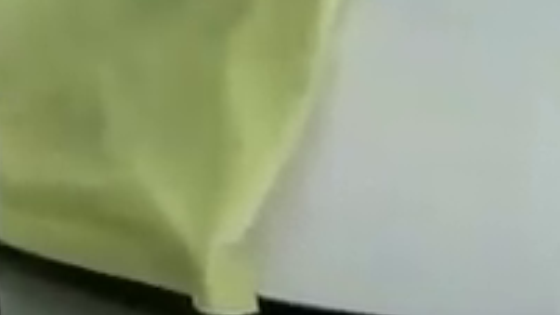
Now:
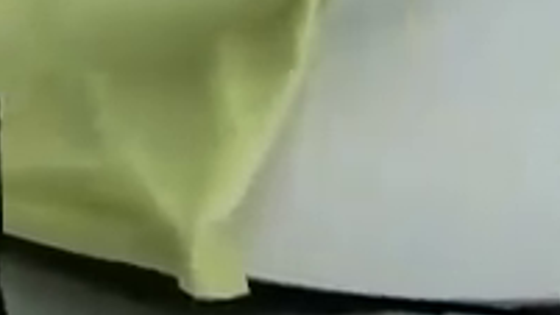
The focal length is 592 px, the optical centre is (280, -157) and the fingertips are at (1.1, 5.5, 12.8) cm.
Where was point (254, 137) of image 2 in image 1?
[266, 159]
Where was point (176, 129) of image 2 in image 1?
[186, 148]
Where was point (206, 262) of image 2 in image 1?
[218, 280]
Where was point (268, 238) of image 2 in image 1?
[280, 258]
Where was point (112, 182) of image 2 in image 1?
[122, 199]
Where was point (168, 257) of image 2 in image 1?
[181, 275]
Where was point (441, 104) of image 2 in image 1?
[449, 127]
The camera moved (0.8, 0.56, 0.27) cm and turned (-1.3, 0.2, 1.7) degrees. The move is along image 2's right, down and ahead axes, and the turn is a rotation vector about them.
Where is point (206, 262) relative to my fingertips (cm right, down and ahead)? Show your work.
Match in image 1: (218, 280)
Lens distortion: too large to triangulate
Depth by eye ≈ 18.4 cm
Right of the camera ≈ -2.9 cm
Down from the camera ≈ 16.1 cm
From the fingertips = (right, down, depth) - fingertips = (-2.9, 16.1, 18.4) - (1.1, 5.5, 12.8) = (-4.0, 10.6, 5.6) cm
Between the fingers? no
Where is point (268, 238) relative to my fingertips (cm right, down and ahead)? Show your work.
Match in image 1: (280, 258)
Lens distortion: too large to triangulate
Depth by eye ≈ 20.5 cm
Right of the camera ≈ -0.5 cm
Down from the camera ≈ 16.3 cm
From the fingertips = (right, down, depth) - fingertips = (-0.5, 16.3, 20.5) - (1.1, 5.5, 12.8) = (-1.6, 10.8, 7.7) cm
Between the fingers? no
